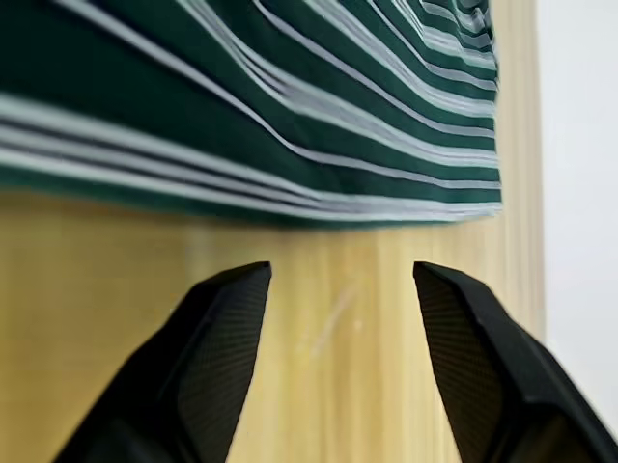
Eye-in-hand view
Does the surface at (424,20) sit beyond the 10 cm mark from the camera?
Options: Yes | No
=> Yes
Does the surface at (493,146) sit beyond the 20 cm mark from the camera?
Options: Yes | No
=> Yes
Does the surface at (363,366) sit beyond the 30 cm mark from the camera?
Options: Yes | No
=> No
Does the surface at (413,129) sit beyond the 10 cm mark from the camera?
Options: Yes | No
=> Yes
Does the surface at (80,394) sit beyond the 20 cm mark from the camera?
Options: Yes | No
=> No
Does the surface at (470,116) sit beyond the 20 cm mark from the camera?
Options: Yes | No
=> Yes
